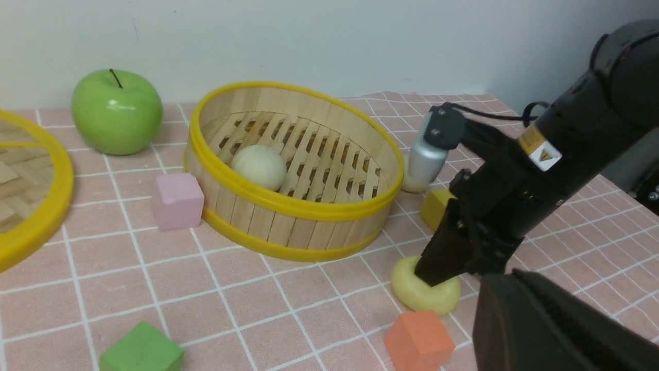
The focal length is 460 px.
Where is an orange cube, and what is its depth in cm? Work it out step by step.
Pixel: (419, 344)
Opposite edges: (390, 356), (445, 329)
Size in pixels = √((445 − 390)² + (356 − 329)²) = 61 px
Physical size ≈ 4.9 cm
Distance = focal length × physical size ÷ size in pixels = 460 × 4.9 ÷ 61 = 37.0 cm
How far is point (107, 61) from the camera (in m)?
0.490
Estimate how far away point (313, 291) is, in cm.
40.3
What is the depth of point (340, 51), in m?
0.656
